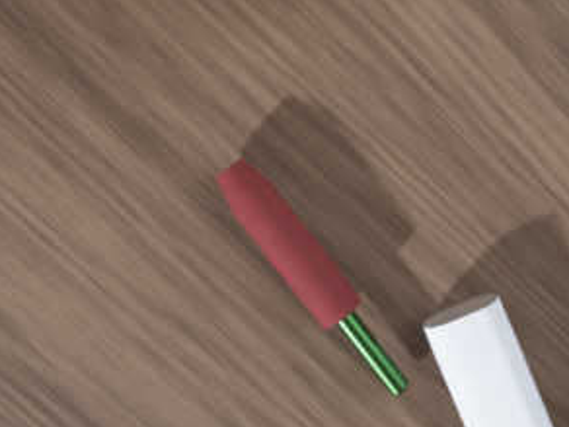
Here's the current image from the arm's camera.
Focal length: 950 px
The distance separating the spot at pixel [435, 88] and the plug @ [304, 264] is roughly 0.04 m.
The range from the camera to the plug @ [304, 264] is 0.17 m.
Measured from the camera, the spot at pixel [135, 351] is 0.18 m away.
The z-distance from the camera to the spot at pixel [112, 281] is 0.18 m.
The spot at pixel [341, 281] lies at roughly 0.17 m from the camera.
